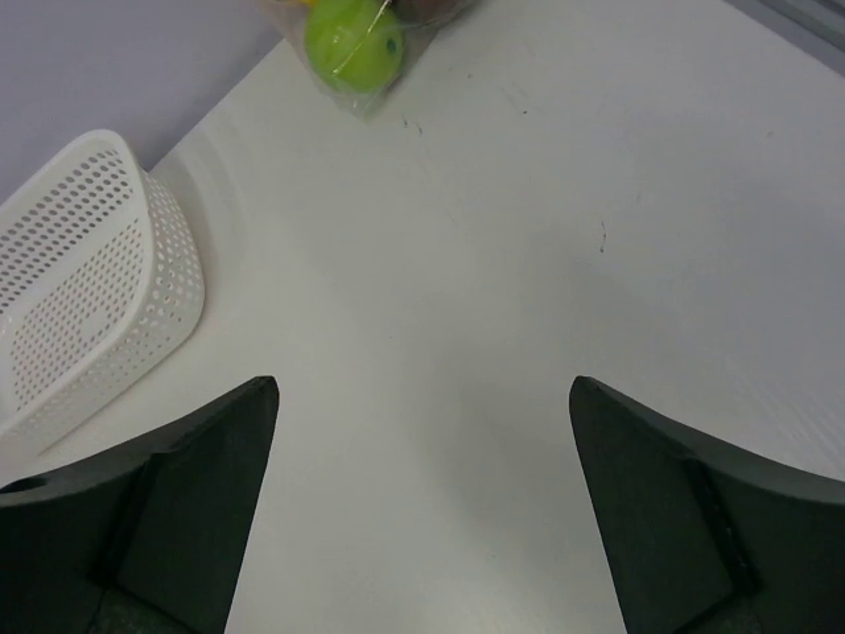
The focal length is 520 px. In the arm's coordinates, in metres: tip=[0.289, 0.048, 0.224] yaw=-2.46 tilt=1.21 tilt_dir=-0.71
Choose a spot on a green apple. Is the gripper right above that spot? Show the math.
Green apple: at (353, 36)
Spot straight below the gripper: (566, 439)
Offset right in the picture ~ -0.127 m
Offset up in the picture ~ 0.314 m
Picture right, in the arm's axes = (cos(yaw), sin(yaw)) = (cos(-2.46), sin(-2.46)) = (-0.777, -0.630)
Picture up, in the arm's axes = (-sin(yaw), cos(yaw)) = (0.630, -0.777)
Move = offset right * picture right + offset up * picture up = -0.127 * (-0.777, -0.630) + 0.314 * (0.630, -0.777) = (0.296, -0.164) m
Goal = tip + move = (0.289, 0.048) + (0.296, -0.164) = (0.585, -0.116) m
Length of the move = sqrt(0.296**2 + (-0.164)**2) = 0.338 m
Lined up (within 0.02 m)? 0.338 >= 0.02, so no
